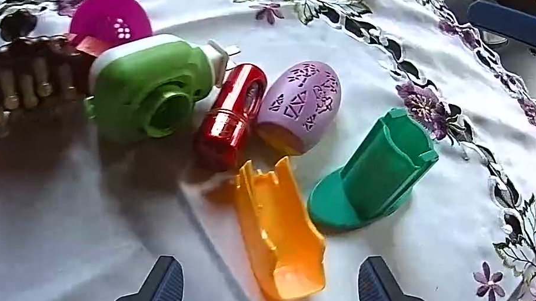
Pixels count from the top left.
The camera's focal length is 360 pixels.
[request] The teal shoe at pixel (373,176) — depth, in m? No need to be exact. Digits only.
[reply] 0.17
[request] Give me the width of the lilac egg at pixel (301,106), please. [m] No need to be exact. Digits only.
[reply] 0.04
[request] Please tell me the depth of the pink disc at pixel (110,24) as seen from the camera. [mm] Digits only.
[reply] 183
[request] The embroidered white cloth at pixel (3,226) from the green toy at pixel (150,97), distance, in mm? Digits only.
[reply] 98
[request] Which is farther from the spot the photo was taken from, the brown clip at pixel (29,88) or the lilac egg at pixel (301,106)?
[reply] lilac egg
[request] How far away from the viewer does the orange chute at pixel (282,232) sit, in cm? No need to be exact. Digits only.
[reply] 16
